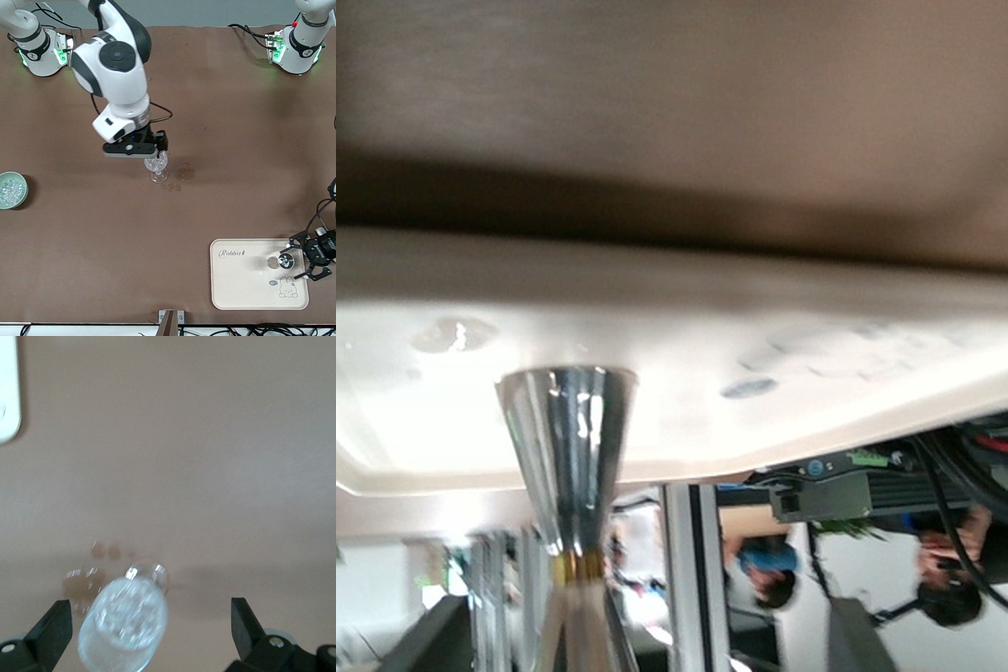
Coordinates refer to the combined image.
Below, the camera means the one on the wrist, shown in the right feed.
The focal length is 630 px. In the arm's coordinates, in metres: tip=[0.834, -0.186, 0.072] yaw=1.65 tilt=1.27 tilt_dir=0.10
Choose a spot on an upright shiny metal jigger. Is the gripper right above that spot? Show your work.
Upright shiny metal jigger: at (568, 473)
Where the gripper would land: (650, 637)
Gap right in the image ≈ -0.018 m
Gap up in the image ≈ 0.002 m
Image right, in the arm's axes = (cos(yaw), sin(yaw)) = (cos(1.65), sin(1.65)) = (-0.079, 0.997)
Image up, in the arm's axes = (-sin(yaw), cos(yaw)) = (-0.997, -0.079)
Move = gap right · image right + gap up · image up = -0.018 · (-0.079, 0.997) + 0.002 · (-0.997, -0.079) = (-0.001, -0.018) m
New position = tip + move = (0.834, -0.186) + (-0.001, -0.018) = (0.833, -0.204) m
Length of the move = √((-0.001)² + (-0.018)²) = 0.018 m
Lined up (within 0.02 m)? 0.018 < 0.02, so yes
